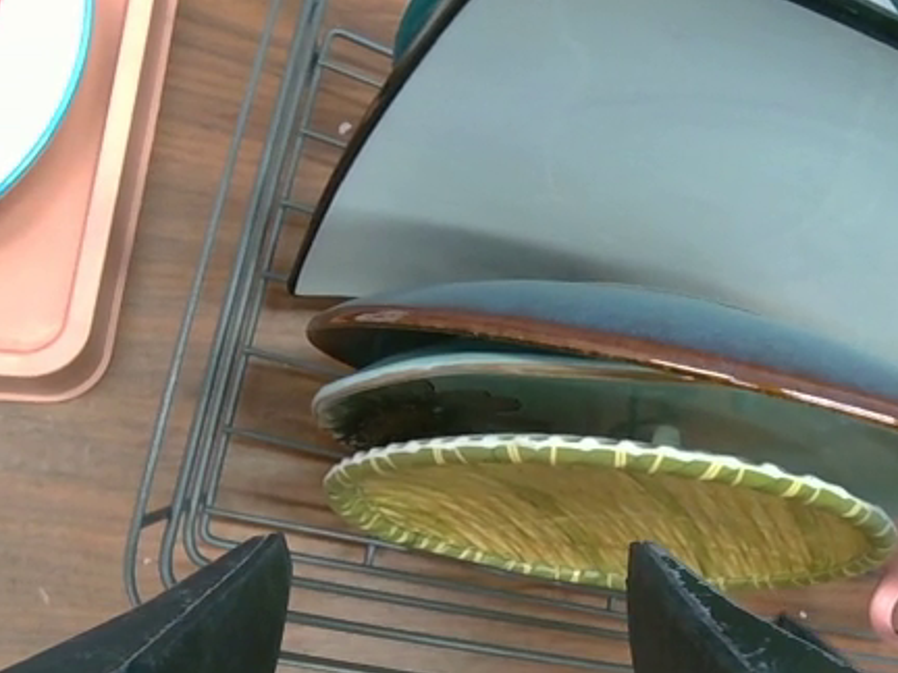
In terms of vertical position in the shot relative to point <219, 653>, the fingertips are further up.
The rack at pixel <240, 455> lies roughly 19.2 centimetres from the fingertips.
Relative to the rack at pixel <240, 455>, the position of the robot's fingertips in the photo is lower.
